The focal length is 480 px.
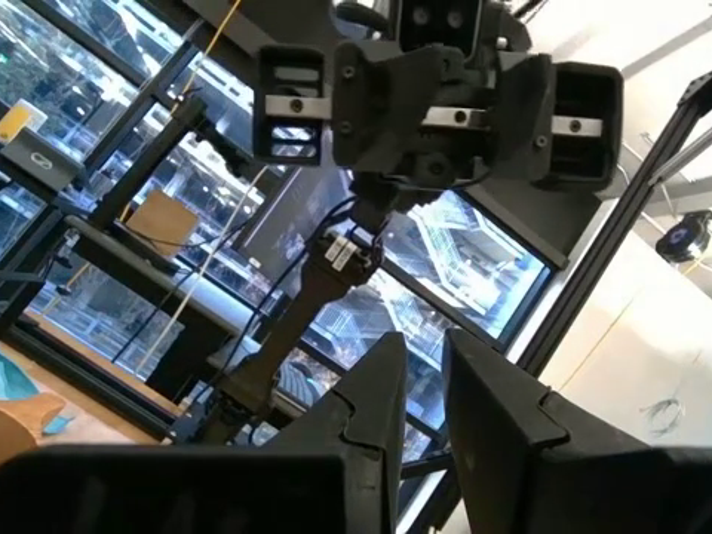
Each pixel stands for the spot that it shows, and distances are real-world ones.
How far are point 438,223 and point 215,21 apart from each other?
6.570 ft

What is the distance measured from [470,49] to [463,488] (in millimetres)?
236

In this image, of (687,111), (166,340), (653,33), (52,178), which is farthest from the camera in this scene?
(653,33)

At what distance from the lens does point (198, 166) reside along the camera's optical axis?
10.359 feet

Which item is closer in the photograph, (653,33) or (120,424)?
(120,424)

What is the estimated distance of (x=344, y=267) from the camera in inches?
24.63

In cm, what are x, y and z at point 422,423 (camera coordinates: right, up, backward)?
(48.1, -113.7, -345.2)

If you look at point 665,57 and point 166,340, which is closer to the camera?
point 166,340

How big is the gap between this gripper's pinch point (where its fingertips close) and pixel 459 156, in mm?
165

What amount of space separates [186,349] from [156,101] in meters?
2.627

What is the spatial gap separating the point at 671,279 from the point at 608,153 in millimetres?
3676

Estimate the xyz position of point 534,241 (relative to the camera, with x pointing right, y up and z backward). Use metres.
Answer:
(1.292, 0.187, -3.413)

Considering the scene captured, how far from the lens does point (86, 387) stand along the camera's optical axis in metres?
0.705

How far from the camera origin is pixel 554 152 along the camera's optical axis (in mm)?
256

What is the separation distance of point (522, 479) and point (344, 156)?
0.191m

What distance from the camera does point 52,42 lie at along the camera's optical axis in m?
3.181

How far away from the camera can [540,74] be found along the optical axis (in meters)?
0.212

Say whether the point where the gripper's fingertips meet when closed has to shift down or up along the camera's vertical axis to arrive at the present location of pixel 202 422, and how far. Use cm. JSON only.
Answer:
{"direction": "down", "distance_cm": 21.8}

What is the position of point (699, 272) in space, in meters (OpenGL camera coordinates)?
(2.428, -0.037, -3.262)

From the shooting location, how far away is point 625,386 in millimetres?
3199

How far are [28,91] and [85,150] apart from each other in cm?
51.6

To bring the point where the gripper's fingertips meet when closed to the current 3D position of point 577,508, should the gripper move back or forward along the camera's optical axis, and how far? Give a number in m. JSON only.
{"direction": "back", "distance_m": 0.064}

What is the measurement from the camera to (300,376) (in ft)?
4.788

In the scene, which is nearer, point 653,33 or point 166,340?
point 166,340

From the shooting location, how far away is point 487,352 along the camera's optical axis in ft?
0.296

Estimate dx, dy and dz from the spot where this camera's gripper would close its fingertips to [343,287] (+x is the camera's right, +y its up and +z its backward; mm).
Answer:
(-31, -6, -529)

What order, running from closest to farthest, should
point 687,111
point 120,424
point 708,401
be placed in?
point 120,424
point 687,111
point 708,401
